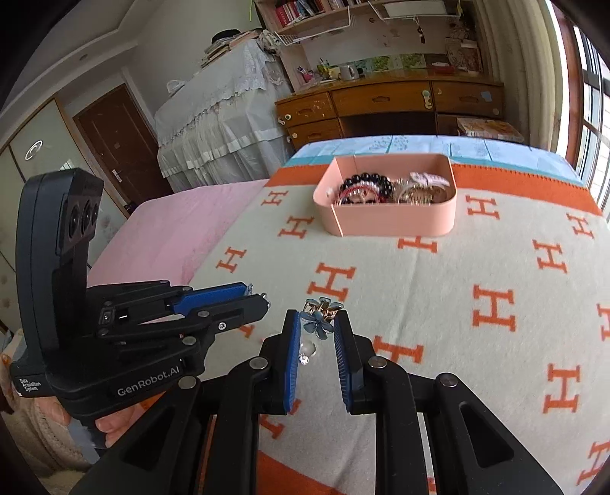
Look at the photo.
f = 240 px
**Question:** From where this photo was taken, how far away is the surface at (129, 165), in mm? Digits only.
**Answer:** 2169

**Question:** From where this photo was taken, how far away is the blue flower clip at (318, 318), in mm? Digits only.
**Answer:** 121

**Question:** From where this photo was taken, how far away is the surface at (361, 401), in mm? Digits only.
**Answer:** 61

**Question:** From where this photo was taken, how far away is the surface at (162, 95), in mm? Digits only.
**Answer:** 1769

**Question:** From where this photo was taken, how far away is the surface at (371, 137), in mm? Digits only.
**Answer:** 482

